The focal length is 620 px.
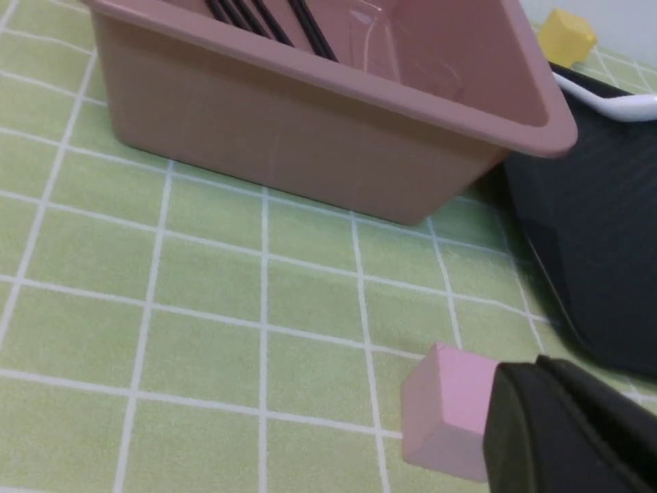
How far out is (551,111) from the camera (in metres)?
0.285

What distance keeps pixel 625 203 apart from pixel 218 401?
1.084ft

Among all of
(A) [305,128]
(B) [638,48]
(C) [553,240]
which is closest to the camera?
(A) [305,128]

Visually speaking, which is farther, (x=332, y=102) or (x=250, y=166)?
(x=250, y=166)

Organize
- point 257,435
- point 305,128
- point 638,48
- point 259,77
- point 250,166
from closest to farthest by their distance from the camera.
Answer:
point 257,435, point 259,77, point 305,128, point 250,166, point 638,48

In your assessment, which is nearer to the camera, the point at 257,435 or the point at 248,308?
the point at 257,435

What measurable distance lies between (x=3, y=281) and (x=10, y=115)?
95 millimetres

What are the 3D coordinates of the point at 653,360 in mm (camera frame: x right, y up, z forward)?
(168, -59, 331)

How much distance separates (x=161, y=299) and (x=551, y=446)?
18.4 centimetres

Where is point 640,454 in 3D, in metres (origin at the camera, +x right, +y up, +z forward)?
(0.044, -0.029, 0.090)

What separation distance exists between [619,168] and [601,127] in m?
0.052

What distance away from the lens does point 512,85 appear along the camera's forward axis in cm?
32.1

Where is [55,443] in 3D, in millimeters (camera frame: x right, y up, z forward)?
(-88, -64, 195)

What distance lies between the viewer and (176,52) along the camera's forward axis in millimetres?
237

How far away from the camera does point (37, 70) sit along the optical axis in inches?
12.00

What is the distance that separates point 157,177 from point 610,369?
0.804 ft

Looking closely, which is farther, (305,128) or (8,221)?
(305,128)

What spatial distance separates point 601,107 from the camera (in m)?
0.510

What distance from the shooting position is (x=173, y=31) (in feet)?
0.716

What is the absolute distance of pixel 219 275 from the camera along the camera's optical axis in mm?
265

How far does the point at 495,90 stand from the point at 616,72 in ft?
1.134

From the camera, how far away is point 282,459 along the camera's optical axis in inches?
8.76

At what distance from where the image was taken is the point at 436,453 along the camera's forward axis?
23.4 centimetres
